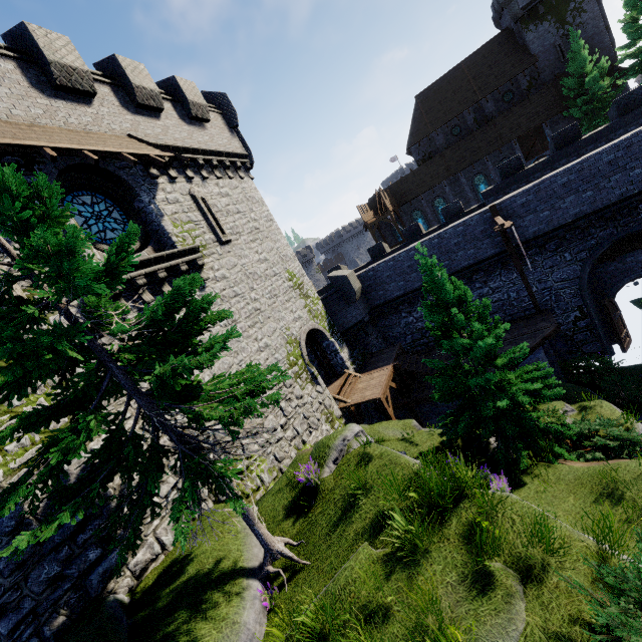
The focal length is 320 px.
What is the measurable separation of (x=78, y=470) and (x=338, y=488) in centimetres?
603

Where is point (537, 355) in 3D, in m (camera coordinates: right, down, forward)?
(10.81, 1.73, 16.05)

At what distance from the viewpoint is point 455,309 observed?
987 cm

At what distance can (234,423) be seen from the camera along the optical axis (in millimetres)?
5293

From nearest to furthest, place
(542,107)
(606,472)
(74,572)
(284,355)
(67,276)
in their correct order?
(67,276) < (74,572) < (606,472) < (284,355) < (542,107)

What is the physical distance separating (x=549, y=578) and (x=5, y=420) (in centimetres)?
1038

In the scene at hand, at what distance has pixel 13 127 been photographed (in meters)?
8.60

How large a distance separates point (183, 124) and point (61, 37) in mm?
4766

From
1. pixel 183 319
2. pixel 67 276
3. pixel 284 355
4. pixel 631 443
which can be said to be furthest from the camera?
pixel 284 355

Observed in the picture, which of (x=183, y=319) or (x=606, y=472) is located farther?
(x=606, y=472)

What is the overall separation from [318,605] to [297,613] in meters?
0.53

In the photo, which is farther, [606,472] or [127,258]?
[606,472]

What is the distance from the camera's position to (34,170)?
9242mm

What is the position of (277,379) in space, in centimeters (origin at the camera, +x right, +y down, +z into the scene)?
(-79, 107, 583)

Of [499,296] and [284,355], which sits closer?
[284,355]

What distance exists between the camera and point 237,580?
6.41 m

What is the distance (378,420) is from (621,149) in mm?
17818

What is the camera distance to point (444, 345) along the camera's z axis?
10.0 meters

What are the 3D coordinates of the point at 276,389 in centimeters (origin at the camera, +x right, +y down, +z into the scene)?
(-188, 290, 1353)

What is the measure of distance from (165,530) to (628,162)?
23382 millimetres

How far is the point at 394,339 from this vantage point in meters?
23.5

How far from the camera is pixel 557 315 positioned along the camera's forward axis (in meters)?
19.1

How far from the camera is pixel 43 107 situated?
971 centimetres
